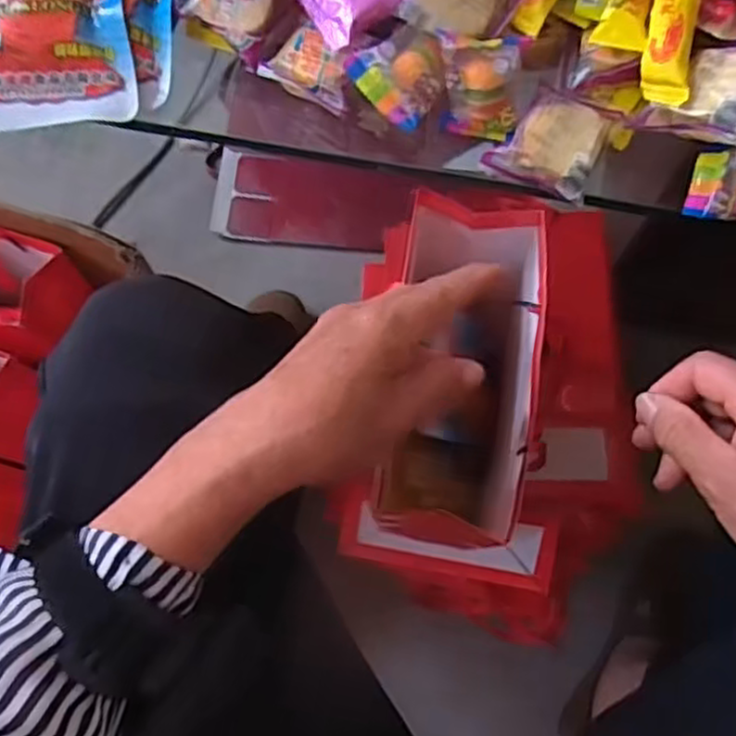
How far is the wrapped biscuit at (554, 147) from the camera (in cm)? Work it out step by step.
Edges: (483, 154), (581, 197)
Real size ≈ 5.4 cm
Apparent size = √((581 − 483)² + (197 − 154)²) = 107 px
Focal length ≈ 740 px
Depth = focal length × real size / apparent size = 740 × 5.4 / 107 = 37.3 cm
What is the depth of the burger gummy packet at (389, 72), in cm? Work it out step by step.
Edges: (354, 52), (420, 123)
Real size ≈ 5.0 cm
Apparent size = √((420 − 354)² + (123 − 52)²) = 97 px
Depth = focal length × real size / apparent size = 740 × 5.0 / 97 = 38.1 cm
